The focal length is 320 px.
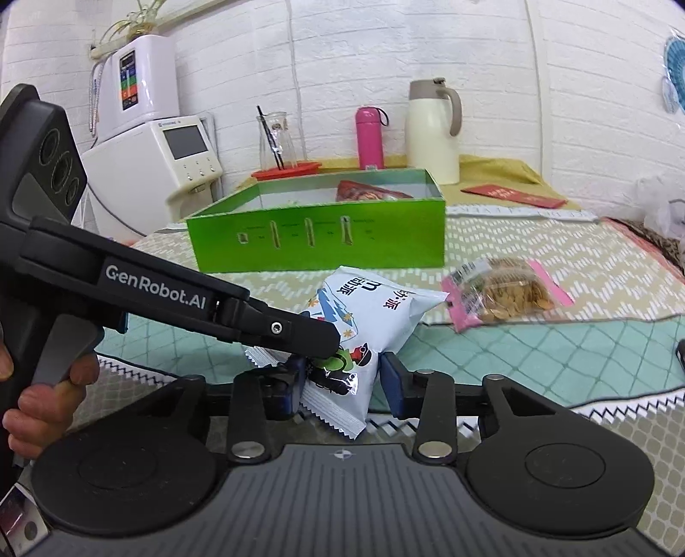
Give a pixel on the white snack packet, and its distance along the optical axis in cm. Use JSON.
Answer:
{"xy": [367, 325], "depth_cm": 15.6}

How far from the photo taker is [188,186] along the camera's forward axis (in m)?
0.76

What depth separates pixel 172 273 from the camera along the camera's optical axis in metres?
0.09

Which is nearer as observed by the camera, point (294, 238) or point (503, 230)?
point (294, 238)

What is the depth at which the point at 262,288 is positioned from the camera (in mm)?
300

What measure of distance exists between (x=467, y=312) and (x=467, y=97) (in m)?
0.72

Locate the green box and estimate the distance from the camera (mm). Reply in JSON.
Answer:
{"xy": [317, 239], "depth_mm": 306}

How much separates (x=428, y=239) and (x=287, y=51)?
775mm

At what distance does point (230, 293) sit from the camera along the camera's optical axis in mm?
97

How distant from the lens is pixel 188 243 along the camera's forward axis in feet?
1.56

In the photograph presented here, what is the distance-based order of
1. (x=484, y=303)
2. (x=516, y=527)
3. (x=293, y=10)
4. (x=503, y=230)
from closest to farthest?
(x=516, y=527), (x=484, y=303), (x=503, y=230), (x=293, y=10)

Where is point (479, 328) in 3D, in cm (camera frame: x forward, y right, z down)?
(20.8, 9.5, 3.5)

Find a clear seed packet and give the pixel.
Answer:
(505, 294)

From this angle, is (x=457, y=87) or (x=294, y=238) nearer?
(x=294, y=238)

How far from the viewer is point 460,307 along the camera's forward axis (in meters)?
0.22

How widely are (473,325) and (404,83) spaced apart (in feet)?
2.40

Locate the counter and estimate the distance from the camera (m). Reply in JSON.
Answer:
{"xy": [557, 342], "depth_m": 0.179}

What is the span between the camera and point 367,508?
4.0 cm

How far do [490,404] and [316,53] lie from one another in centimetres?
91.3

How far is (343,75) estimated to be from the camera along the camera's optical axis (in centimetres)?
72.7

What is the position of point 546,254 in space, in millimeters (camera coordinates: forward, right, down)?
(304, 224, -27)
